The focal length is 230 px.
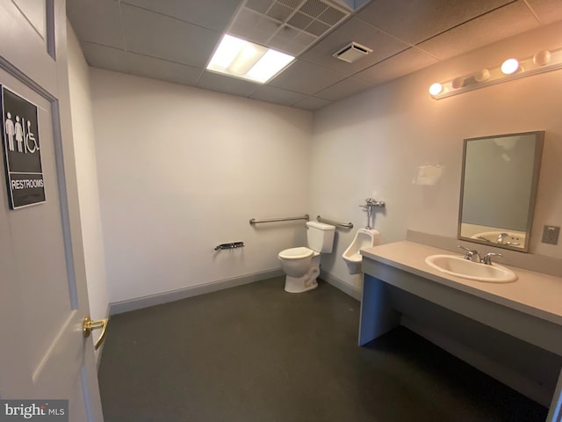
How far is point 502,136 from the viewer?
1548mm

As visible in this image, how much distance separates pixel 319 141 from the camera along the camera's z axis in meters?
3.13

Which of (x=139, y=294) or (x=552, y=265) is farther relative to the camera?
(x=139, y=294)

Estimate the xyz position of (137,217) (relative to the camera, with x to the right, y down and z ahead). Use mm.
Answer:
(-1434, 66, 2324)

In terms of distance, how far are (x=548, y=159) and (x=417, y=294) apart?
1108 mm

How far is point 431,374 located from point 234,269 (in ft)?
6.95

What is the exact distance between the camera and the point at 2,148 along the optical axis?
16.1 inches

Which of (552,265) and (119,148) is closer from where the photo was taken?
(552,265)

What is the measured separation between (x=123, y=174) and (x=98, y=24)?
1175 mm

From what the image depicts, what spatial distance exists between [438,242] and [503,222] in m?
0.44

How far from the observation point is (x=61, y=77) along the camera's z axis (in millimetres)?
689

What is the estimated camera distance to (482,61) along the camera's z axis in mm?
1629

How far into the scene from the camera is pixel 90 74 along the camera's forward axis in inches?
79.0

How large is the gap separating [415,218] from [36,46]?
2.39 meters

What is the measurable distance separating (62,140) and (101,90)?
1.91 metres

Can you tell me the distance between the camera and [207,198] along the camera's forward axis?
8.70ft

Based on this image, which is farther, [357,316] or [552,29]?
[357,316]

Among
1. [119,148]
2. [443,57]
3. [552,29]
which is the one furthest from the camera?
[119,148]

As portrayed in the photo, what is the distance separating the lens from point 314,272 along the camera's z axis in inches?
115

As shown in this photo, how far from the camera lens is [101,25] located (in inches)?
58.1

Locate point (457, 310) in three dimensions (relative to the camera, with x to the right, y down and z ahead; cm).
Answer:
(101, 57, 132)

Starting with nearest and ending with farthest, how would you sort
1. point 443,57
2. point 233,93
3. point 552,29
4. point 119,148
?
point 552,29 → point 443,57 → point 119,148 → point 233,93

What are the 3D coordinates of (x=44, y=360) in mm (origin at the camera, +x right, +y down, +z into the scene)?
(-495, 311, 487)
